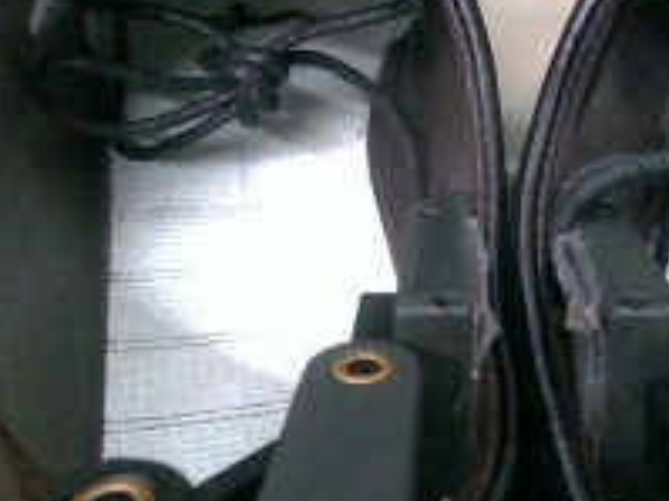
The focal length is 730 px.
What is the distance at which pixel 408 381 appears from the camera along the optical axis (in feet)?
0.23

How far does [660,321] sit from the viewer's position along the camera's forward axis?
0.07m

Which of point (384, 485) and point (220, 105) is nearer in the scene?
point (384, 485)

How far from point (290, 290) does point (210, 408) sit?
40mm

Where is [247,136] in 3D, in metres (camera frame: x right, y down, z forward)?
(-0.027, -0.037, 0.242)

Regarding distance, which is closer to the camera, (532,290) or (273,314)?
(532,290)

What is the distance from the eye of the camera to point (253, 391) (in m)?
0.21

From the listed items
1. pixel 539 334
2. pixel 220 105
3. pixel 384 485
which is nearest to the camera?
pixel 384 485

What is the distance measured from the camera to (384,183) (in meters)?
0.22

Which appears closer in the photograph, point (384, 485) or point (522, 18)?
point (384, 485)

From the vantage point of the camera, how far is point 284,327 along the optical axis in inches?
8.53

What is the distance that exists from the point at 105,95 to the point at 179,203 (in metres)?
0.04

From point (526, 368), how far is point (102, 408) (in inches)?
6.08

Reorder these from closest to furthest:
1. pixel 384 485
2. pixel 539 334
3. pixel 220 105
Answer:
1. pixel 384 485
2. pixel 539 334
3. pixel 220 105

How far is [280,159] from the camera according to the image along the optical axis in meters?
0.24

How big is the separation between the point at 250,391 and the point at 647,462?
0.14 m

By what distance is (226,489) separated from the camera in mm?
67

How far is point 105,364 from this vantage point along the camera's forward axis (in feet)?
0.73

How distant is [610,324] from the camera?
0.247ft

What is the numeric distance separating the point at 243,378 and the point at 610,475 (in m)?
0.14

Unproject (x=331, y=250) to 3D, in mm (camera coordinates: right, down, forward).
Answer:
(0, 0, 223)

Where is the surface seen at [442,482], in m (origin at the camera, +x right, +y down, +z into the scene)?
(0.012, 0.025, 0.080)

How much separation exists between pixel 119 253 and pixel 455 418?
0.572 feet
